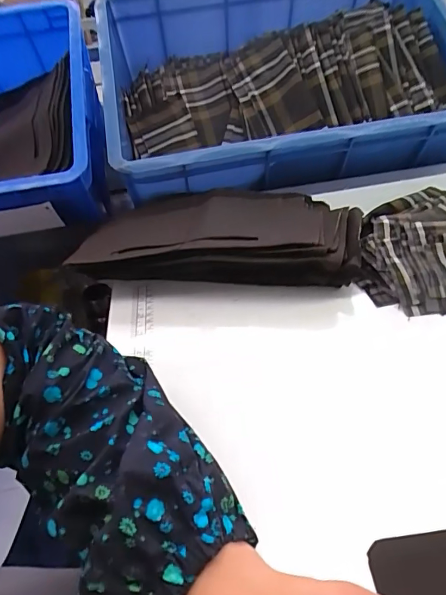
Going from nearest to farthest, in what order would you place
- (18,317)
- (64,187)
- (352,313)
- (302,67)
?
(18,317), (352,313), (64,187), (302,67)

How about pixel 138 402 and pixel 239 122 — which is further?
pixel 239 122

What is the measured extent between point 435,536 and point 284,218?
0.35m

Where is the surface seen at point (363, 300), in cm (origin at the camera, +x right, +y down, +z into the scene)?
(13.7, 0.3, 41.9)

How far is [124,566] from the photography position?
213mm

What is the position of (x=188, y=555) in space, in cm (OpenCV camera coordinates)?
(-1.7, 12.9, 21.5)

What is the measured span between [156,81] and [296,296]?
42.9 centimetres

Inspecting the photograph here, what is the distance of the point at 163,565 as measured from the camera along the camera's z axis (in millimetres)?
211

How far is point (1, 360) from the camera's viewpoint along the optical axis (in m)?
0.29

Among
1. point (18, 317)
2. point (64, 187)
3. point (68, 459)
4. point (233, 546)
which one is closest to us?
point (233, 546)

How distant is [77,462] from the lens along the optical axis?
0.26m

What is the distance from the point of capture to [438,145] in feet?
1.98

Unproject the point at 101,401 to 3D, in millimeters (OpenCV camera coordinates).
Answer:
(-78, 67, 277)

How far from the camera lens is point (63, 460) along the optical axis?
260 mm

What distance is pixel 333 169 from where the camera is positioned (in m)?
0.61

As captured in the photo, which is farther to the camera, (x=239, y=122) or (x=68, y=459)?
(x=239, y=122)

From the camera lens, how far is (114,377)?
0.29 meters

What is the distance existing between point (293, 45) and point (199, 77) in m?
0.15

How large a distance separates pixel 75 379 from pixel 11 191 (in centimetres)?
34.8

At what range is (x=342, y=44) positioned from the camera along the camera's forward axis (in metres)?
0.63

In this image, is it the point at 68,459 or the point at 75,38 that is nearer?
the point at 68,459

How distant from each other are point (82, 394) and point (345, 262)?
0.27 m

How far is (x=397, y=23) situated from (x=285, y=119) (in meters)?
0.22
